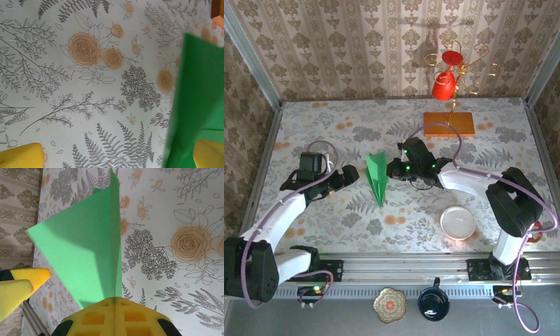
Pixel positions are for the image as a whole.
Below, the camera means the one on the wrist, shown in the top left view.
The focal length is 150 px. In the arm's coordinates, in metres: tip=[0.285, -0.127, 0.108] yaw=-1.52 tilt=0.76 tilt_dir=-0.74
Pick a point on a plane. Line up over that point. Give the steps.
Plane: at (203, 105)
Going straight down, the gripper lands at: (71, 128)
Error right in the picture ≈ 0.077 m
Error up in the picture ≈ 0.025 m
Picture right, in the arm's axes = (cos(yaw), sin(yaw)) = (cos(-1.52), sin(-1.52)) = (0.051, -0.999)
Picture up, in the arm's axes = (-sin(yaw), cos(yaw)) = (0.999, 0.051)
Move = error right × picture right + error up × picture up = 0.077 × (0.051, -0.999) + 0.025 × (0.999, 0.051) = (0.029, -0.076) m
Target = tip + move = (0.285, -0.127) + (0.029, -0.076) = (0.314, -0.203) m
Length of the move = √(0.029² + (-0.076)²) = 0.081 m
Already lined up (within 0.02 m)? 0.081 ≥ 0.02, so no
